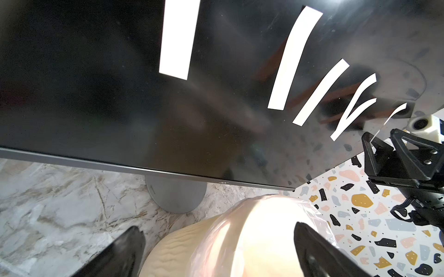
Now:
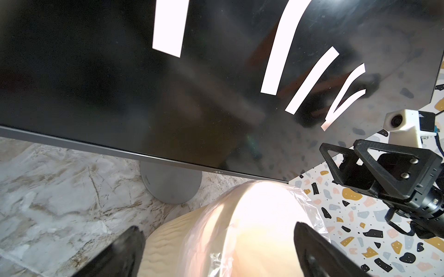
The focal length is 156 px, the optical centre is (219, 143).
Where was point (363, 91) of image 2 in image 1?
[374, 99]
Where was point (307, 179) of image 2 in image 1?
[314, 185]
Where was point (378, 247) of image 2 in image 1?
[391, 257]
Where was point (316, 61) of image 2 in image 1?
[325, 74]
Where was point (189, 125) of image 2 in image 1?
[195, 140]
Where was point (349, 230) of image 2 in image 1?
[360, 239]
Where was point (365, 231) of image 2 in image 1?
[377, 240]
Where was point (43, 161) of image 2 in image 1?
[51, 173]
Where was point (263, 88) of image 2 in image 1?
[270, 104]
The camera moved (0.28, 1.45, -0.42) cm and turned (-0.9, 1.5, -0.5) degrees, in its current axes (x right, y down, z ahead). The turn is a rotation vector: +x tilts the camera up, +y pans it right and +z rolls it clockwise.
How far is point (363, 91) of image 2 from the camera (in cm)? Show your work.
In image 1: (374, 99)
Lens distortion: small
Corrected for the turn = (374, 99) rotated by (0.9, -1.5, 0.5) degrees = (367, 99)
Disparity in y = 99 - 91 = 8 px, too small to triangulate
Depth by eye ≈ 24.0 cm
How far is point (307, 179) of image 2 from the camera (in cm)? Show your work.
In image 1: (314, 185)
Lens distortion: small
Corrected for the turn = (314, 185) rotated by (0.9, -1.5, 0.5) degrees = (308, 183)
Disparity in y = 183 - 179 = 4 px, too small to triangulate
Depth by eye ≈ 77.9 cm
